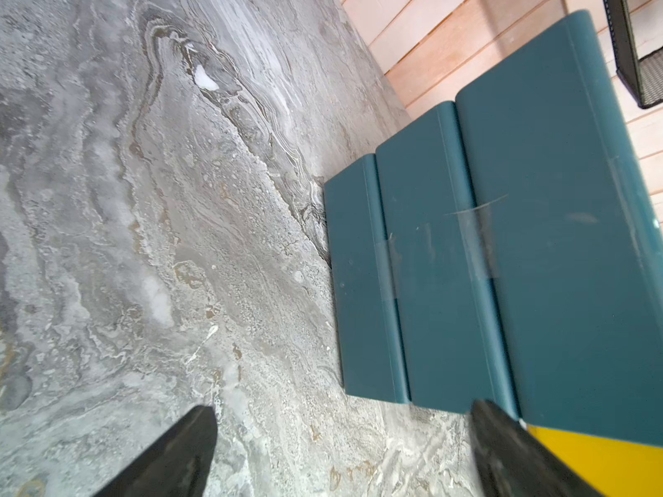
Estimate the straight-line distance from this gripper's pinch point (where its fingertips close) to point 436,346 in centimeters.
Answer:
11.5

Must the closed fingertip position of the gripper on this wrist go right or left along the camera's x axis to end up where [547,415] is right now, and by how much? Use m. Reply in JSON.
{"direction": "right", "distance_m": 0.108}

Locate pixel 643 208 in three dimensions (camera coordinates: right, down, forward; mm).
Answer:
(140, -17, 119)

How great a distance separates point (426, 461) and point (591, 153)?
1.071 feet

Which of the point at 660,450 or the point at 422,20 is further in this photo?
the point at 422,20

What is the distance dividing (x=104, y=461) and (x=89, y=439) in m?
0.014

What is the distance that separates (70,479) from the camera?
0.468 ft

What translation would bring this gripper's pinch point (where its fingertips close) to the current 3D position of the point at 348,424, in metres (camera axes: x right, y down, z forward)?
(0.012, 0.101, 0.161)

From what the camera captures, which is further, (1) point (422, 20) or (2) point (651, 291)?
(1) point (422, 20)

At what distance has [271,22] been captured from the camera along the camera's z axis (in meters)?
0.318

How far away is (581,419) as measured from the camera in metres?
0.127

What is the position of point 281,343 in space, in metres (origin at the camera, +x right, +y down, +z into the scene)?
(-0.041, 0.075, 0.233)

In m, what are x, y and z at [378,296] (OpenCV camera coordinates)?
(0.040, 0.038, 0.227)

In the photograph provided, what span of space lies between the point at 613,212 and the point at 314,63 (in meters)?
0.337

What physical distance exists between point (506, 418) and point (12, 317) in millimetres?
221

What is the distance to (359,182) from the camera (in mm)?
253

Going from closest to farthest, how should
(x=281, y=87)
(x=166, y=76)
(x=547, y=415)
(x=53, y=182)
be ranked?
(x=547, y=415), (x=53, y=182), (x=166, y=76), (x=281, y=87)

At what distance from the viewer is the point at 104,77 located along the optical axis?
199 mm

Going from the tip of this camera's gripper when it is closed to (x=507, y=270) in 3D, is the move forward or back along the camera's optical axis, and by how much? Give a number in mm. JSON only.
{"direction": "forward", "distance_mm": 62}

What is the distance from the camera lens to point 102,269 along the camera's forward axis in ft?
0.564

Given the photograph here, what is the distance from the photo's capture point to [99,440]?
153 mm

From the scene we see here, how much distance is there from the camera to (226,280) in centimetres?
21.8

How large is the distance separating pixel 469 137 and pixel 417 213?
0.057 metres

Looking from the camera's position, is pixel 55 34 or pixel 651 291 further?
pixel 55 34

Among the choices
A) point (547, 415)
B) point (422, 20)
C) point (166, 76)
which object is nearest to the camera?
point (547, 415)

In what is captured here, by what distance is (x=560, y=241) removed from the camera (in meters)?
0.139

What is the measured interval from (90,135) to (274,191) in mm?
130
